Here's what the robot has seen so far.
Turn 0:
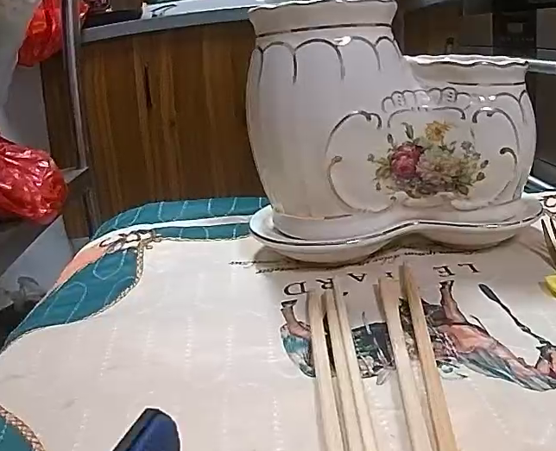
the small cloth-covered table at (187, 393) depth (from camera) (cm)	20.4
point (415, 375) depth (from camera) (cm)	19.8
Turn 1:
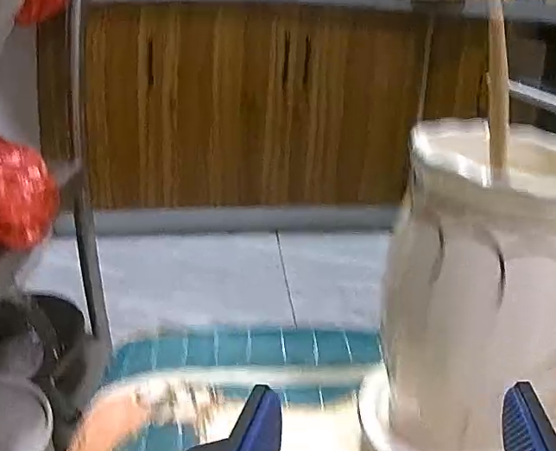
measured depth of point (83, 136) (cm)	86.8
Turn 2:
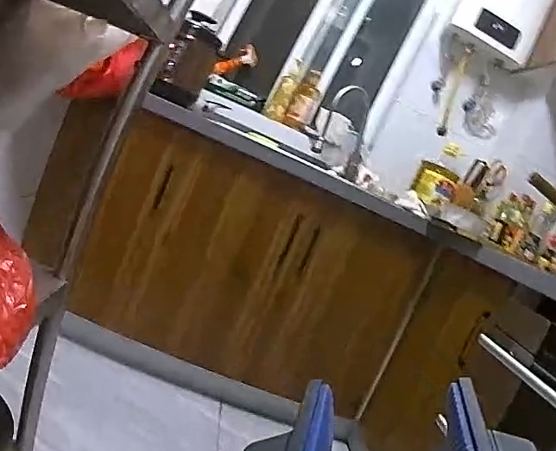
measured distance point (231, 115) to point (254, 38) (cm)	39.5
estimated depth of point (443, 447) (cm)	109.9
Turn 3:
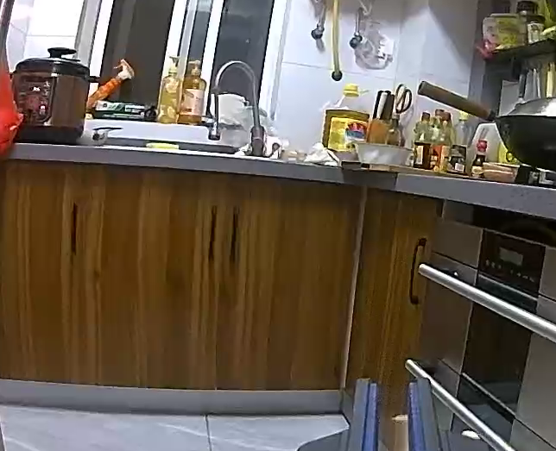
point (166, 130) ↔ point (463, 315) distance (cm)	138.1
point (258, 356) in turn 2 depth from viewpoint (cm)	160.7
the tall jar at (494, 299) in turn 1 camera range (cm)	16.7
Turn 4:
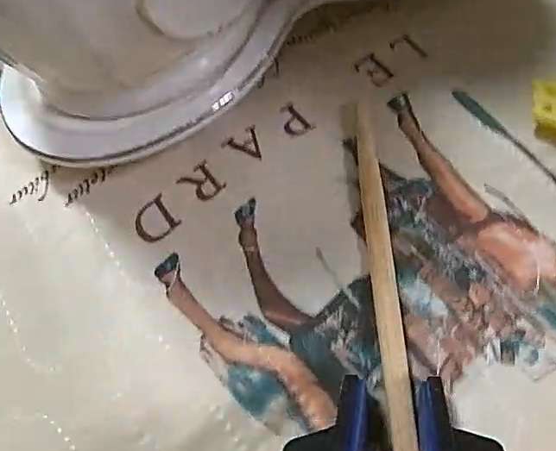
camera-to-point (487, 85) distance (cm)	16.1
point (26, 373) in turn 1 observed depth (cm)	83.8
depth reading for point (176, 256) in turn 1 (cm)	158.9
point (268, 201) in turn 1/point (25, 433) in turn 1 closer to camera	point (25, 433) in turn 1
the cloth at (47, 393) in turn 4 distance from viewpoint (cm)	13.5
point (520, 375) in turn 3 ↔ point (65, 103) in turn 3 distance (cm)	144.9
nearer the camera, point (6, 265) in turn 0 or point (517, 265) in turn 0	point (517, 265) in turn 0
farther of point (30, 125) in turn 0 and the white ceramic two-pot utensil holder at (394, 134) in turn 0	point (30, 125) in turn 0
